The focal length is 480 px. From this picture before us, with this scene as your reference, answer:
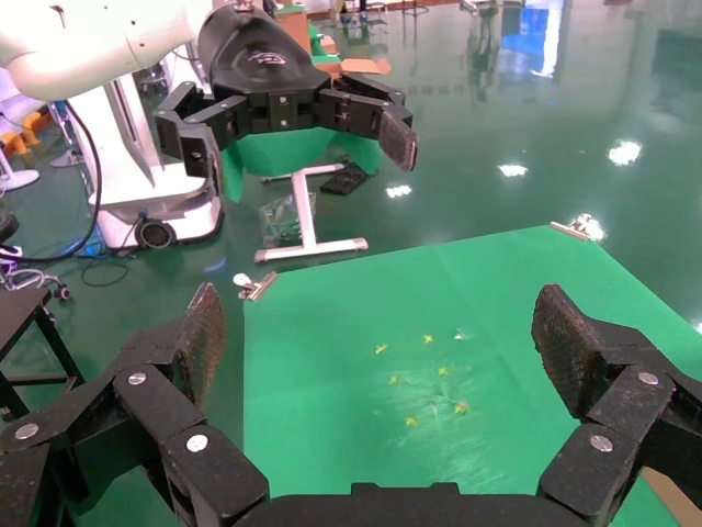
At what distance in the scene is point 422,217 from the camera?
7.244 feet

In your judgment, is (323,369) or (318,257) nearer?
(323,369)

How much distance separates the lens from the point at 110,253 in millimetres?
2315

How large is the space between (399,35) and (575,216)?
318.2 cm

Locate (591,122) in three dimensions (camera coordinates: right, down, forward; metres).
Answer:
(1.397, -0.819, 2.787)

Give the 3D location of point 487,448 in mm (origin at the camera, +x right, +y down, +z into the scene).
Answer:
(147, 200, 515)

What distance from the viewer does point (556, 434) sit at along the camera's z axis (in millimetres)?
524

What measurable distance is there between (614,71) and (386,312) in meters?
3.467

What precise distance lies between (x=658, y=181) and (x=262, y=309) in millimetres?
2164

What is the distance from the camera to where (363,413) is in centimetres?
56.2

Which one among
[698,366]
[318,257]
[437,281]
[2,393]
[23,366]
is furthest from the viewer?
[318,257]

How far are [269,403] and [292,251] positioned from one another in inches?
61.77

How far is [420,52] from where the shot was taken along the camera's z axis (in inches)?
160.95

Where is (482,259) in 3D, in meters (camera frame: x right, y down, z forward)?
(0.221, -0.006, 0.812)

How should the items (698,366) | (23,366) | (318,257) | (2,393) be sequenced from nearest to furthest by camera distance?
(698,366)
(2,393)
(23,366)
(318,257)

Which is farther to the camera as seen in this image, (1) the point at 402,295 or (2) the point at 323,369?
(1) the point at 402,295

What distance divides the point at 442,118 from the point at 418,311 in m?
2.598

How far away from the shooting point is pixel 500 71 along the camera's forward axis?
359.0 centimetres

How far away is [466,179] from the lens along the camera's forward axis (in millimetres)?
2391

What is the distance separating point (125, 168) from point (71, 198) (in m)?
0.864

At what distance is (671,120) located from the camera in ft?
8.972

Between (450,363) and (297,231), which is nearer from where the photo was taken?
(450,363)

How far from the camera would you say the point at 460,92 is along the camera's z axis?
3395 mm
